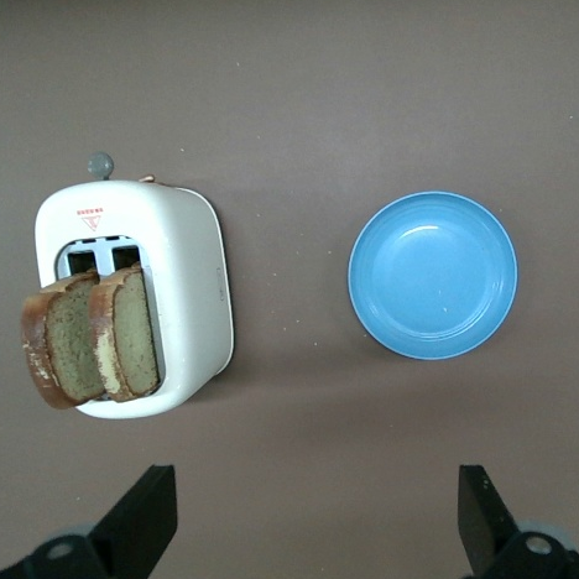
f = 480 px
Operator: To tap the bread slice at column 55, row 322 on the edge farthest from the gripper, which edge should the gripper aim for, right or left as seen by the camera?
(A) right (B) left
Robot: B
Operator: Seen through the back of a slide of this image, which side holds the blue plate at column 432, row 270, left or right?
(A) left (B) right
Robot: A
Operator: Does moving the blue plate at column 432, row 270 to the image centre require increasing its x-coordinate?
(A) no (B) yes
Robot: A
